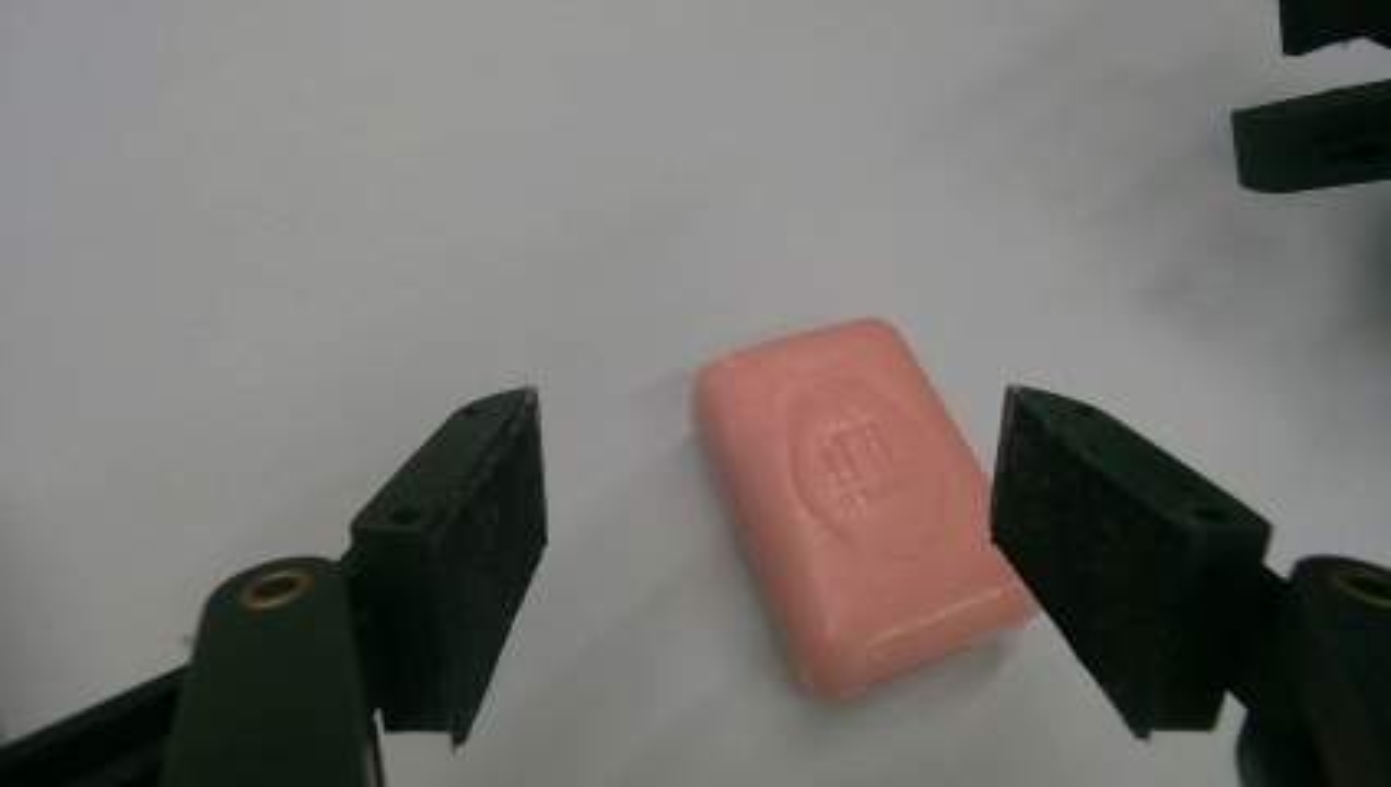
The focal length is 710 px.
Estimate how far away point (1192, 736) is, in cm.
14.9
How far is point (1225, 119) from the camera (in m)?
0.260
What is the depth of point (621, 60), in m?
0.262
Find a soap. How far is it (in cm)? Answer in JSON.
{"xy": [854, 493], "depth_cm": 14.5}
